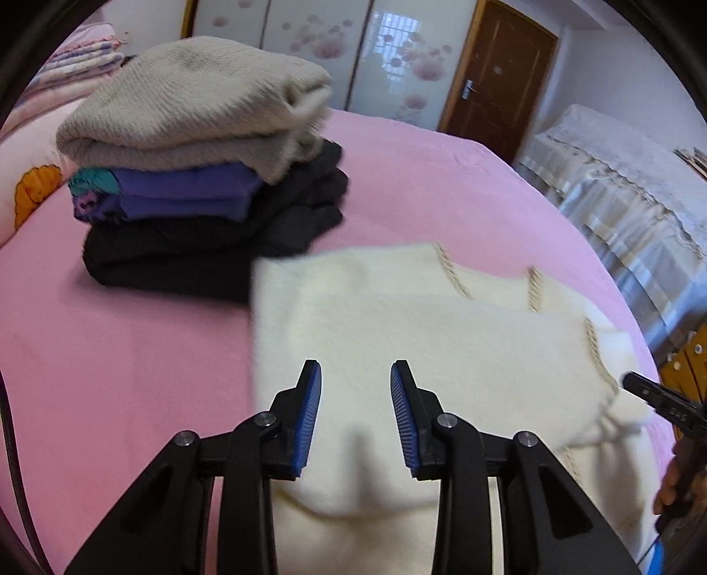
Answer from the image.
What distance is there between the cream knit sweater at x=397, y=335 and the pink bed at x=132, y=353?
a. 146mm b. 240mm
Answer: b
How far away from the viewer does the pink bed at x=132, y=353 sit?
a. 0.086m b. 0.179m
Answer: b
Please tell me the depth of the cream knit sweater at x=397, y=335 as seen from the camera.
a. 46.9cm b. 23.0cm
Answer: b
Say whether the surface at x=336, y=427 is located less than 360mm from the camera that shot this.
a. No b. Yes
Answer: b
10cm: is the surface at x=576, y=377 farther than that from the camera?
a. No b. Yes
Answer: b
